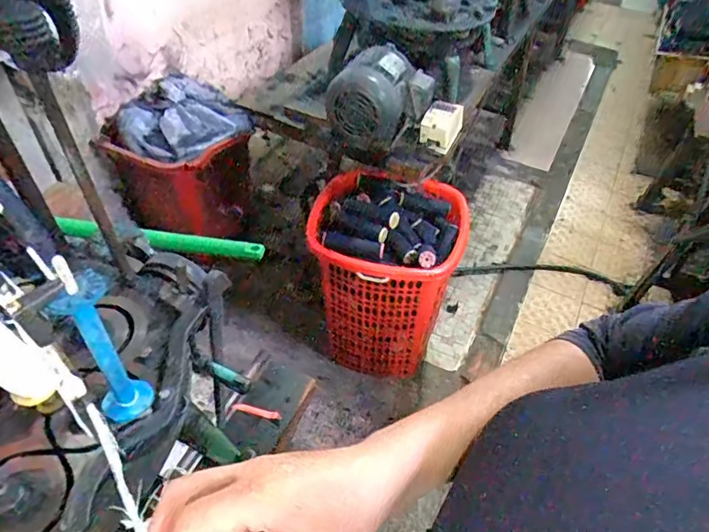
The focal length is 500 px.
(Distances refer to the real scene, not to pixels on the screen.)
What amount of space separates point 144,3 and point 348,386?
1.228m

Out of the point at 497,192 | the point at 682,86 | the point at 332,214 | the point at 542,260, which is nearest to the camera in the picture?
the point at 332,214

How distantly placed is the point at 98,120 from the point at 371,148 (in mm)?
793

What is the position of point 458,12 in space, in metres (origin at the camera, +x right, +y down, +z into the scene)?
(0.249, -0.600, 1.177)

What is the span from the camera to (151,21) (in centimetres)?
149.3

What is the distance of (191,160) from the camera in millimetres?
1477

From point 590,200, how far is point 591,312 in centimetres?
49.3

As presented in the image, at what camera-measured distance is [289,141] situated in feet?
5.484

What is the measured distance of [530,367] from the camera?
0.372 metres

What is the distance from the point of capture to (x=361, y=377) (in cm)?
151.8

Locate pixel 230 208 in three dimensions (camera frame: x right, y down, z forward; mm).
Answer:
(-396, -183, 1636)

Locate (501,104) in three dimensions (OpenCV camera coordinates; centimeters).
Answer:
(62.9, -68.4, 209.9)

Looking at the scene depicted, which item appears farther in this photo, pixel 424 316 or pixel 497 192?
pixel 497 192

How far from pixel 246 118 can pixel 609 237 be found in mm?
1381

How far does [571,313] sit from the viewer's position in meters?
1.656

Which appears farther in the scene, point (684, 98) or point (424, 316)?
point (684, 98)

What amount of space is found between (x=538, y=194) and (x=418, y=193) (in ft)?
3.101

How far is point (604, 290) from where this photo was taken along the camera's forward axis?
1.735m

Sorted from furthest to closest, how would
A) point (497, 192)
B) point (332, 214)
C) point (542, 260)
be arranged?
point (497, 192) → point (542, 260) → point (332, 214)

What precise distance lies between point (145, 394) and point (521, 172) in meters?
1.938

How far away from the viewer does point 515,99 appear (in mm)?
2160

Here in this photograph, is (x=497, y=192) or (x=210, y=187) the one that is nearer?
(x=210, y=187)

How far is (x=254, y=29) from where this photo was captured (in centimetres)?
178.2
